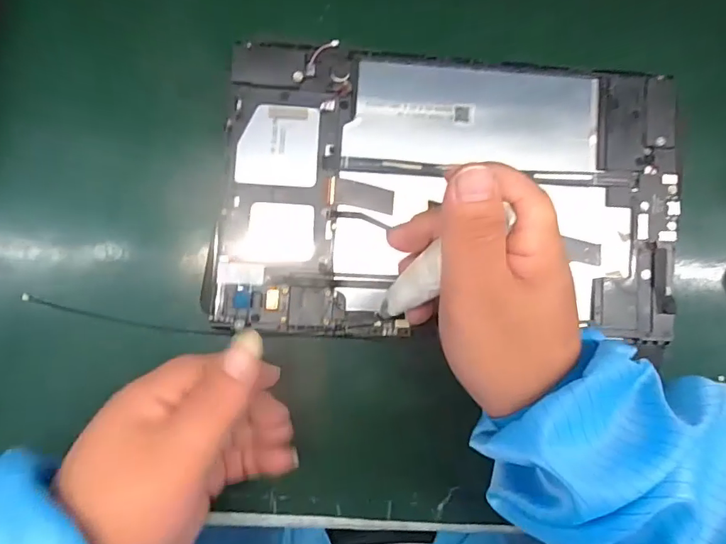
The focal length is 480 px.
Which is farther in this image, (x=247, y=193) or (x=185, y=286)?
(x=185, y=286)

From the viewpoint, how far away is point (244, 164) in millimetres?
253

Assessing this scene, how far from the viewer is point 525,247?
0.178 m

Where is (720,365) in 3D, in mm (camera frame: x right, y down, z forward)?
(213, 55, 268)

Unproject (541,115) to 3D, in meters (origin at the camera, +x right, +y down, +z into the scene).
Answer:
(0.098, -0.086, 0.252)

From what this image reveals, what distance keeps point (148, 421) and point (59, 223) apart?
1.168 ft

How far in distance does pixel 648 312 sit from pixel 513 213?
121 millimetres

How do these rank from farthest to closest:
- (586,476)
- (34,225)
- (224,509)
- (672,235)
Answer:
1. (34,225)
2. (224,509)
3. (672,235)
4. (586,476)

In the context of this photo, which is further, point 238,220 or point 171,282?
point 171,282

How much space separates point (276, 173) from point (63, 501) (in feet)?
0.533

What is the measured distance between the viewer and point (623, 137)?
245 millimetres

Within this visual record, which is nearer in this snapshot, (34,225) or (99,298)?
(99,298)

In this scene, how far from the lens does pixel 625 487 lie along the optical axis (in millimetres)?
162

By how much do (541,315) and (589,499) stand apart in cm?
6.5

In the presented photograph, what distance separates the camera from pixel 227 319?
24.7 cm

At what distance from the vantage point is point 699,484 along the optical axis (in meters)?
0.172

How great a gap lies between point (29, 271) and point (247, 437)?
0.149m

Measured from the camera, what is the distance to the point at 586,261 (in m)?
0.247

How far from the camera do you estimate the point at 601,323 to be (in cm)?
24.1

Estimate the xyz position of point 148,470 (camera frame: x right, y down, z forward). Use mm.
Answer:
(-78, 73, 185)

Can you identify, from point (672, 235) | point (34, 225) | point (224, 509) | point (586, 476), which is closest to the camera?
point (586, 476)

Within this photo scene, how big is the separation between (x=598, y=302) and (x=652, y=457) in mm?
95

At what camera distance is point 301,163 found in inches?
9.94
